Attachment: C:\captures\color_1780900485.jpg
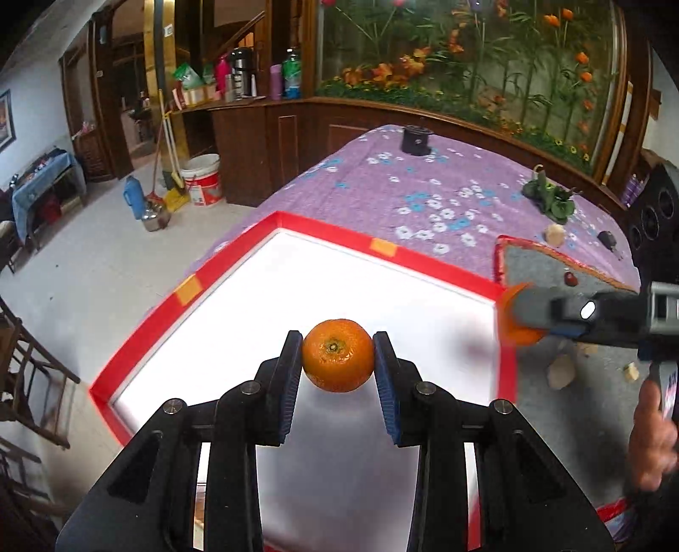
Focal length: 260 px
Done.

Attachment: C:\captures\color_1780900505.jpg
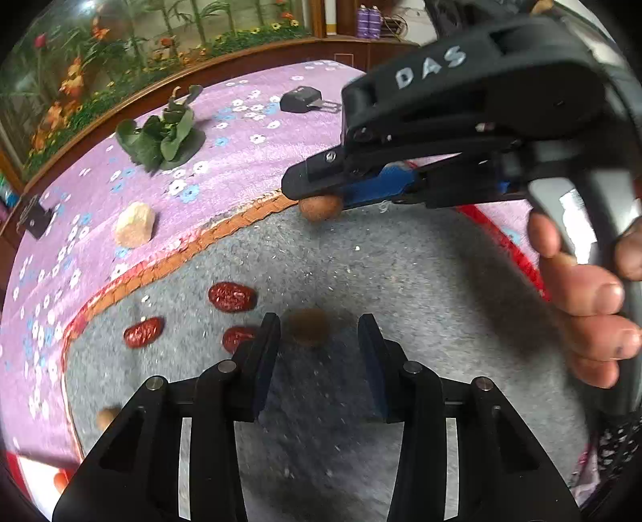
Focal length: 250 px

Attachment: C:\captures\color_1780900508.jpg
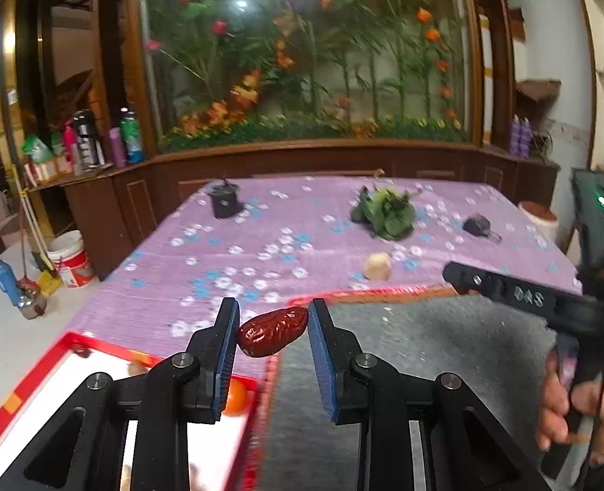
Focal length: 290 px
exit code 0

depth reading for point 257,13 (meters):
1.05
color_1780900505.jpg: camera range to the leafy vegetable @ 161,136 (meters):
0.25
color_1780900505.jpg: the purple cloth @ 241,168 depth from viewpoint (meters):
0.24
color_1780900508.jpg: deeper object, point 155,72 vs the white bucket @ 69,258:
white bucket @ 69,258
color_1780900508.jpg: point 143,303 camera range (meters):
0.37
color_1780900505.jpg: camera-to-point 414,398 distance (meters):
0.06
